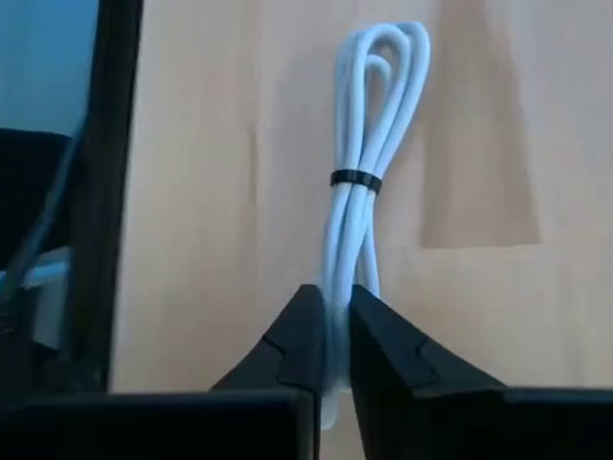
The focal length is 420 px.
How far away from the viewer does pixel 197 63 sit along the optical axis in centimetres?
14.4

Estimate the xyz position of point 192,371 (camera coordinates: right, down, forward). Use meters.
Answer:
(-0.034, 0.042, 0.122)

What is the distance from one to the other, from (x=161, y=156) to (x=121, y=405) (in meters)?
0.118

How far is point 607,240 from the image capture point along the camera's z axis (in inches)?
4.07

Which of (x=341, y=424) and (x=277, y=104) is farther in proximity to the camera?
(x=277, y=104)

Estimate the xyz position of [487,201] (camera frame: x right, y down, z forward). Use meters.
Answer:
(0.049, -0.008, 0.112)

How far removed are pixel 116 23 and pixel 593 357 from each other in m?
0.187

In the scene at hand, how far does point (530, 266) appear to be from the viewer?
0.106 m

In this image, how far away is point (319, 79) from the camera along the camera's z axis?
5.19 inches

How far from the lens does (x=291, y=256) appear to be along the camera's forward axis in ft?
0.403

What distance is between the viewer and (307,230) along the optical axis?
0.404ft

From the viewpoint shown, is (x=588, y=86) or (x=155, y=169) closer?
(x=588, y=86)

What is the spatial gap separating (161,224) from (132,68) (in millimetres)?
62

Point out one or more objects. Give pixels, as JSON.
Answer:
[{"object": "white USB cable", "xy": [368, 166]}]

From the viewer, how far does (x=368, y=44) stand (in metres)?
0.116

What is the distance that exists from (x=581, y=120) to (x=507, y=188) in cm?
2.6

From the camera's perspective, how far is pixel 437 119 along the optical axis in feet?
0.394

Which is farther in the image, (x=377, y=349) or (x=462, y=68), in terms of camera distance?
(x=462, y=68)
